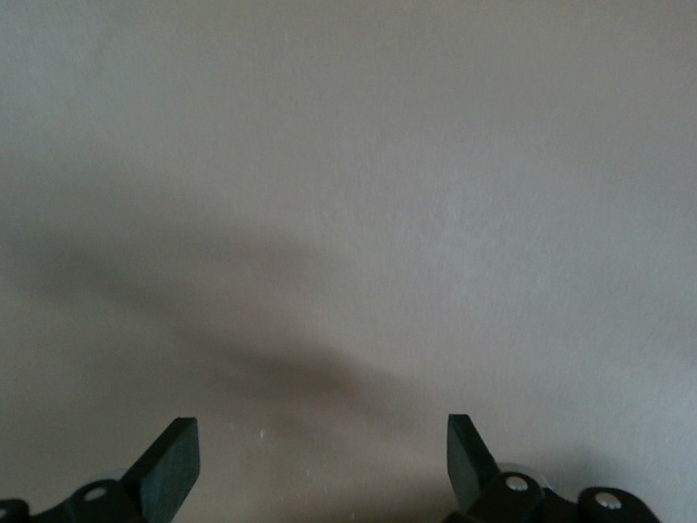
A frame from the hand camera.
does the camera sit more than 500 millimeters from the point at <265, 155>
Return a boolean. False
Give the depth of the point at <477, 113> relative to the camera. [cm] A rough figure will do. 20 centimeters.
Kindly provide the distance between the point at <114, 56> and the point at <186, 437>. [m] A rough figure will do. 0.16 meters.
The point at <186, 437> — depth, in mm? 140 millimeters.
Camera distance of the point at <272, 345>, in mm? 200 millimeters.
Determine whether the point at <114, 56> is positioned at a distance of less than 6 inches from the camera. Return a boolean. False
